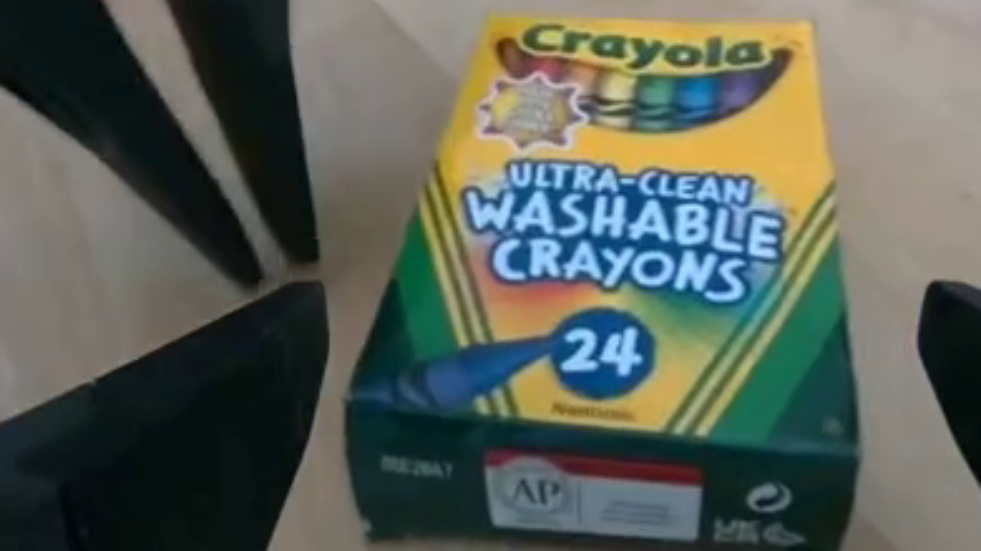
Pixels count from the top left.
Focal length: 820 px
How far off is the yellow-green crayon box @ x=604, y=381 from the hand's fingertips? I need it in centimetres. 1.2 cm
